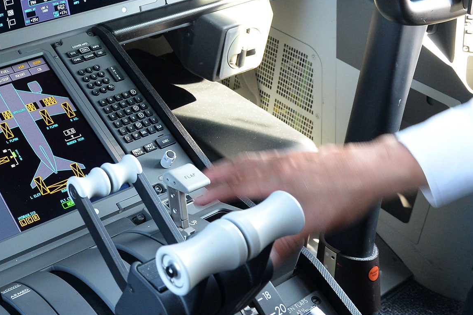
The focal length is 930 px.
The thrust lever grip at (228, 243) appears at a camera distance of 694 mm.
